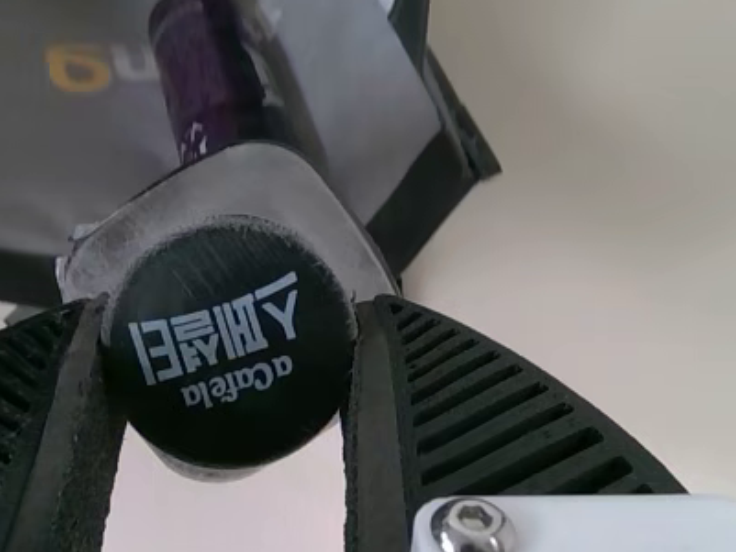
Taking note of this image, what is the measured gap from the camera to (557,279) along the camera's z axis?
1.248 ft

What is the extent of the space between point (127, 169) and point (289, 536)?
0.206 meters

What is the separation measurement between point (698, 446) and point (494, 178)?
0.536 ft

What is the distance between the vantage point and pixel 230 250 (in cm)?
10.5

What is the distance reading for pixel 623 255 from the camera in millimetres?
381

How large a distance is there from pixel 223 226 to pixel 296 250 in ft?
0.037

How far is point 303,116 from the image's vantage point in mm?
362

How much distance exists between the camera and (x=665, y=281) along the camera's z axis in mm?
376

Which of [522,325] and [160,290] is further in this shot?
[522,325]

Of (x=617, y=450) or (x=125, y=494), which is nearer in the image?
(x=617, y=450)

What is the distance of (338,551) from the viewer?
351 mm

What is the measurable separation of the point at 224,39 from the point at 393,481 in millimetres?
314

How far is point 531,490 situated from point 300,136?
29.1 cm

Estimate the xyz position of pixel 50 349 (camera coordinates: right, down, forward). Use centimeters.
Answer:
(-4.6, 1.1, 10.1)

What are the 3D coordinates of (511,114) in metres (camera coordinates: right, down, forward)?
(0.078, -0.090, 0.409)

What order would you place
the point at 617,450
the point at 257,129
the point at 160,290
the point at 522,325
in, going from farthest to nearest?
the point at 522,325, the point at 257,129, the point at 160,290, the point at 617,450

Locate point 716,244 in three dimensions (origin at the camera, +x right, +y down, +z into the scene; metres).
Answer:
(0.173, -0.016, 0.379)

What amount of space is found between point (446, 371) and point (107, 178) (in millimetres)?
316

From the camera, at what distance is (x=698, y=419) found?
0.356 metres

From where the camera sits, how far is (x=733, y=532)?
0.067m

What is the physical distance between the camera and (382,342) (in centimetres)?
10.7

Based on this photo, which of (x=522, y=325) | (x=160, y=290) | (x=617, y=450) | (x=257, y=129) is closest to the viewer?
(x=617, y=450)

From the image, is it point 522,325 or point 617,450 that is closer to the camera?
point 617,450
